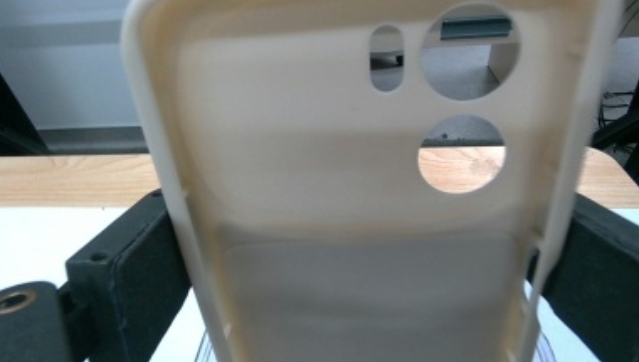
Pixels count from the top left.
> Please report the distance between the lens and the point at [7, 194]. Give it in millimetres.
331
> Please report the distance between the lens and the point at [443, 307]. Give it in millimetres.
86
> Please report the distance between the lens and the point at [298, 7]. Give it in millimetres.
60
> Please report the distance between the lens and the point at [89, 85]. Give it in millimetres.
1379
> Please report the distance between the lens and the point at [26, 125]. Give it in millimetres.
1266
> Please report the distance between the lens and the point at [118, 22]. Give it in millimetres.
1221
